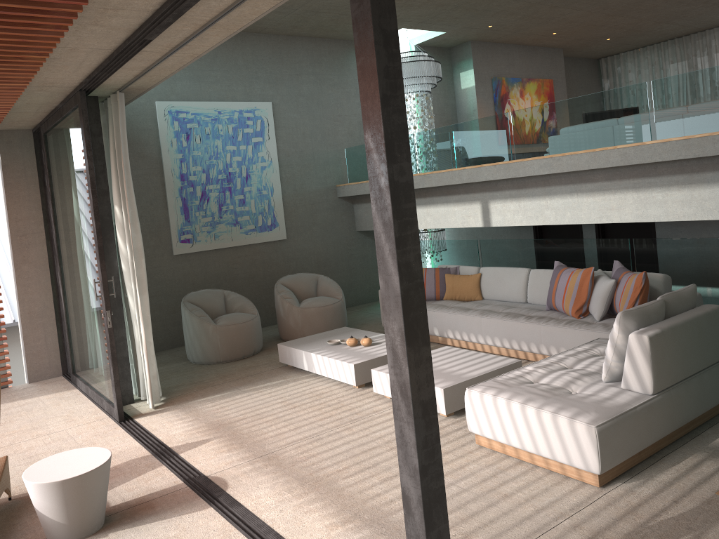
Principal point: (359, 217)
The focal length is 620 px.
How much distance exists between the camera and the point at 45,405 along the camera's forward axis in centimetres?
628

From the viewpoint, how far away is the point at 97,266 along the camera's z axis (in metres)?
5.54

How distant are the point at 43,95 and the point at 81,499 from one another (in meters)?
3.64

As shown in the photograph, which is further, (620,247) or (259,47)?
(259,47)

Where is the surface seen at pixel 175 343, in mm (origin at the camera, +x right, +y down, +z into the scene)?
(-2448, 1682, 8272)

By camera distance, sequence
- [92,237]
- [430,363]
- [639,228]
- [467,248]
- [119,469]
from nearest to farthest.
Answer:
1. [430,363]
2. [119,469]
3. [92,237]
4. [639,228]
5. [467,248]

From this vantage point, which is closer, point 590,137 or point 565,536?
point 565,536

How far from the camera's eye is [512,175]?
6.99 m

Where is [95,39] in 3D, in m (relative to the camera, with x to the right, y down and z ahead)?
(-1.73, -1.17, 4.07)

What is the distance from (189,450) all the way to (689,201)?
483 centimetres

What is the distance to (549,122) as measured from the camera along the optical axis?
22.2ft

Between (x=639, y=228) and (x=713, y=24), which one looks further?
(x=713, y=24)

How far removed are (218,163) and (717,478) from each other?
22.7 feet

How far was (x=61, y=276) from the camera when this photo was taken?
693 centimetres

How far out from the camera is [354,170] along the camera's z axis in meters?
9.77

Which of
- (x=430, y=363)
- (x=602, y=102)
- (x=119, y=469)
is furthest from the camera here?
(x=602, y=102)

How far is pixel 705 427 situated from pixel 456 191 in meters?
4.52

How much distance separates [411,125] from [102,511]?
765 cm

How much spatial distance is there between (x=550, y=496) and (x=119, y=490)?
2.74 m

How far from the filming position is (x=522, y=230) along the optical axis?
9438 mm

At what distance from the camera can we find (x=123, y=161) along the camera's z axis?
5.69 metres

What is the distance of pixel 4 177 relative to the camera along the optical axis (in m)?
7.17

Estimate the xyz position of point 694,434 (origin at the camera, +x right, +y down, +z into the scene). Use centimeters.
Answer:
(215, 139, 398)
